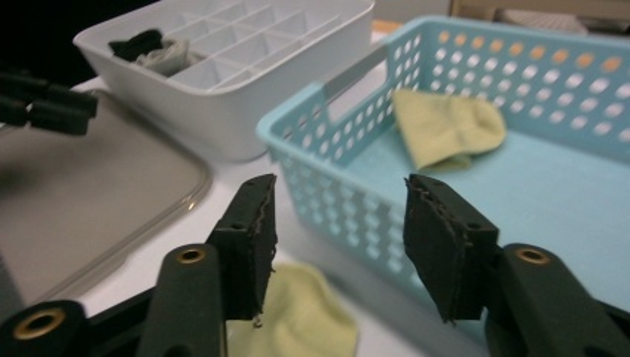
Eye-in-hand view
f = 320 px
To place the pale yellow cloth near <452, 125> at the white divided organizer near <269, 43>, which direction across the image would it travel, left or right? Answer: Left
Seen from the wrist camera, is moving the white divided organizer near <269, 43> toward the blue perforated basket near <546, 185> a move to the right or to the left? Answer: Right
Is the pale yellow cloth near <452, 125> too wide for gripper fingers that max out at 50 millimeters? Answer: Yes
